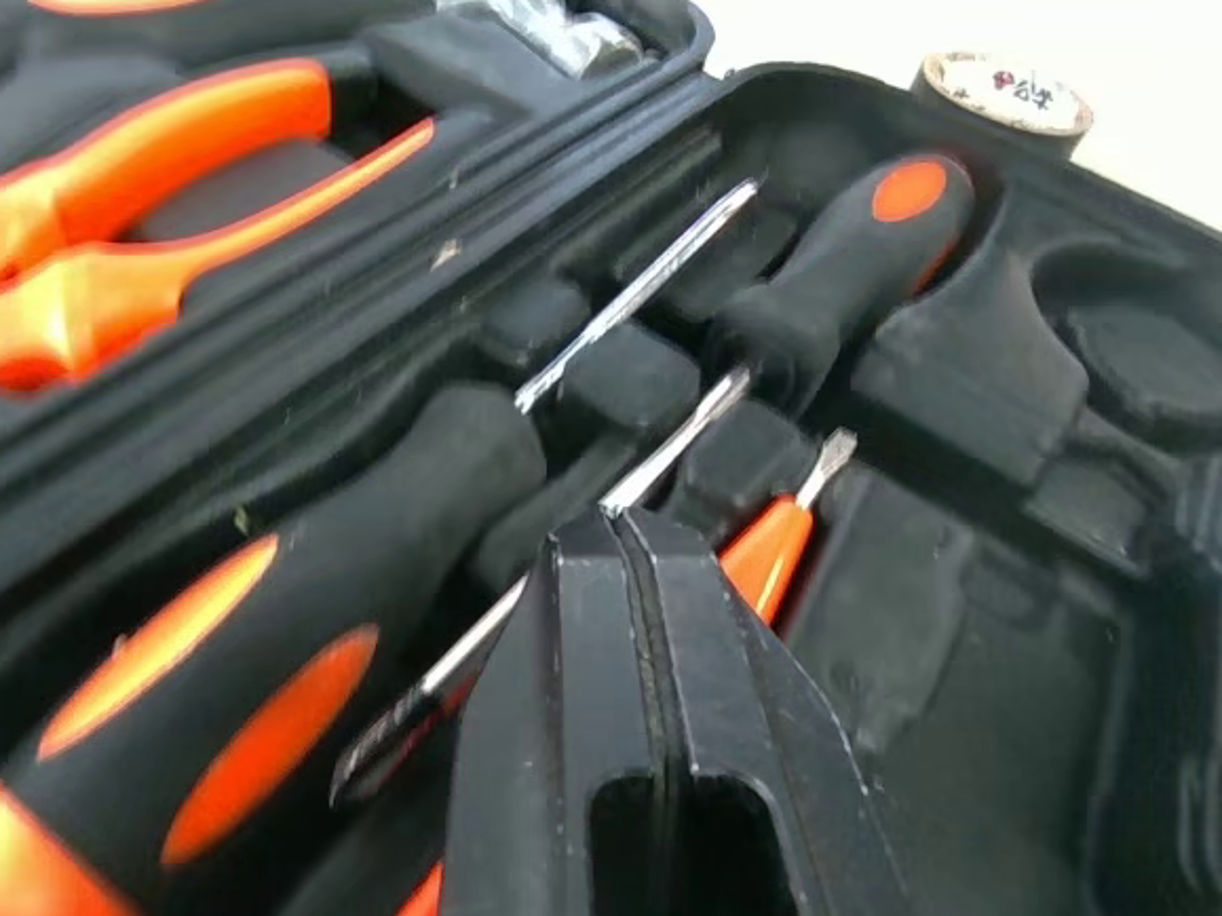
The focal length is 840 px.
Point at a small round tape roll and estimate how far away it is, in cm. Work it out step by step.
Position in the image: (1005, 93)
Endpoints: (925, 58), (1089, 126)
Size in pixels = √((1089 - 925)² + (126 - 58)²) = 178 px
True size ≈ 4.3 cm
Depth = focal length × true size / size in pixels = 840 × 4.3 / 178 = 20.3 cm
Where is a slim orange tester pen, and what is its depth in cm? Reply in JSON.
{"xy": [769, 551], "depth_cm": 11.4}
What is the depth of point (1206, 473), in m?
0.138
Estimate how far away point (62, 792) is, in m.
0.076
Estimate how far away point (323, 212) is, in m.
0.133
